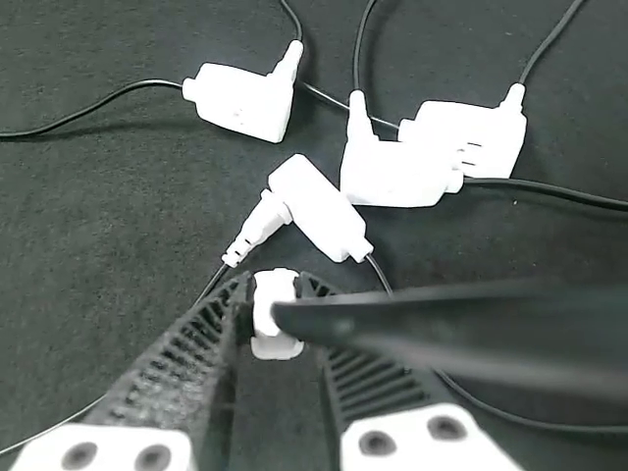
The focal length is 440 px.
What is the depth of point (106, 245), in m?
0.230
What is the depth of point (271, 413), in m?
0.189
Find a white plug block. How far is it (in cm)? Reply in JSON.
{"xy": [245, 102], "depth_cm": 22.6}
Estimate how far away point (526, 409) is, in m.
0.180
